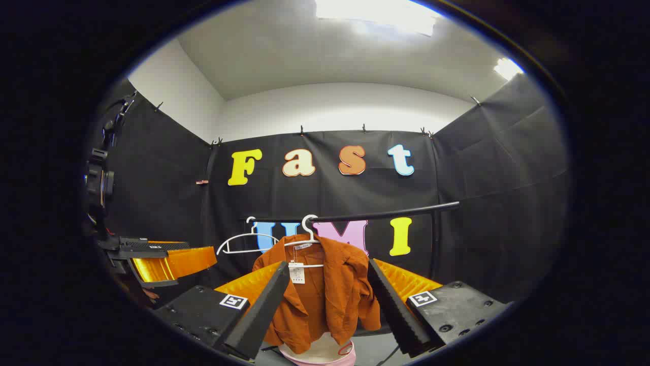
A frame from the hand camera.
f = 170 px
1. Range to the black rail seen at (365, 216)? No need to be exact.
40 centimetres.
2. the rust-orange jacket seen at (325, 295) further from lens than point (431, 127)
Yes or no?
No.
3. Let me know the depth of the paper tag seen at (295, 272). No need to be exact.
45 centimetres.
